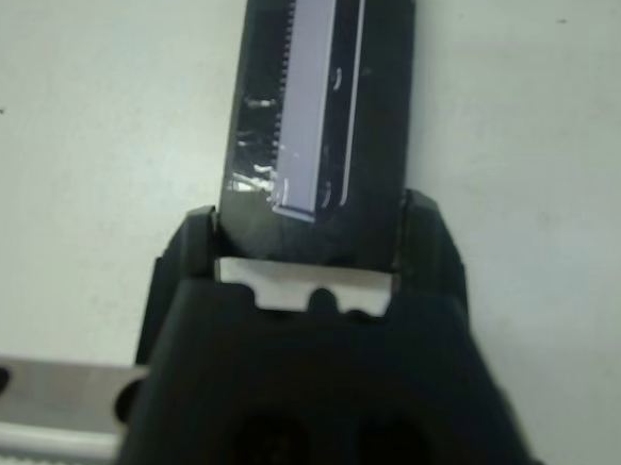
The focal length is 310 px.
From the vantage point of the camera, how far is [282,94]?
0.102m

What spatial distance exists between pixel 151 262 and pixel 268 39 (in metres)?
0.094

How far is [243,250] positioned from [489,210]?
0.090 meters

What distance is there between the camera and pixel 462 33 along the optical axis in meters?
0.125

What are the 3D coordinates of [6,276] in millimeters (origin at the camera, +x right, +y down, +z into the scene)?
(-129, 19, 126)

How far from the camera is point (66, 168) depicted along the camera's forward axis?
13.2 cm

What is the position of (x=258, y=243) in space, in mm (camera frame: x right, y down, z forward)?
(-16, 3, 98)

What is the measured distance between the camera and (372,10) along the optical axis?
0.339 ft

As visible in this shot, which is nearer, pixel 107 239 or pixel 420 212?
pixel 420 212

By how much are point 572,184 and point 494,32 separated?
0.066 meters

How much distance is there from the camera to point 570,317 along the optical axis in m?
0.110

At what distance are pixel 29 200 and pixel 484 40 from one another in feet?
0.655

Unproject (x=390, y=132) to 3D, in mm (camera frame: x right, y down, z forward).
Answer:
(25, -31, 98)

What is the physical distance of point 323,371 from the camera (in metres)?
0.044

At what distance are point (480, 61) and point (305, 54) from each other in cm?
7.2

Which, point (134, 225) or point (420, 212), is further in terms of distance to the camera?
point (134, 225)

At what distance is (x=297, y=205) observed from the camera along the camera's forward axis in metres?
0.097

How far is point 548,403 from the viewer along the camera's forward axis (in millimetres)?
106

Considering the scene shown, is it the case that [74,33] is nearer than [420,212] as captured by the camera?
No

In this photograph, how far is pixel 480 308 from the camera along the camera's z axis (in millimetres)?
114

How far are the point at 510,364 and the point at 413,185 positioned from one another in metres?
0.070
